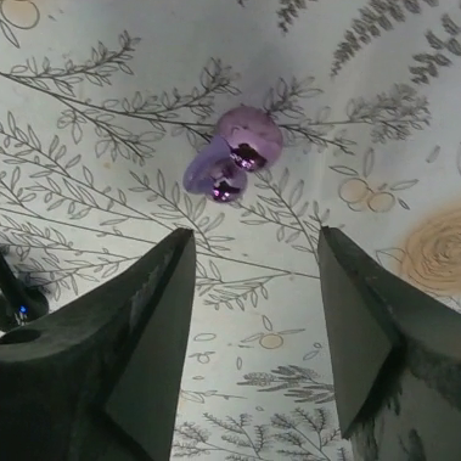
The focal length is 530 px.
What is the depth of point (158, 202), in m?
0.159
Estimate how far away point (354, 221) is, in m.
0.168
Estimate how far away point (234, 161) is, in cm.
13.9
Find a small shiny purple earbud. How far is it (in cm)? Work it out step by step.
Location: (213, 178)
Opposite edges: (196, 156), (238, 197)
Size in pixels = sqrt((238 - 196)^2 + (197 - 156)^2) = 59 px
True size ≈ 1.6 cm
Distance = focal length * true size / size in pixels = 530 * 1.6 / 59 = 14.4 cm
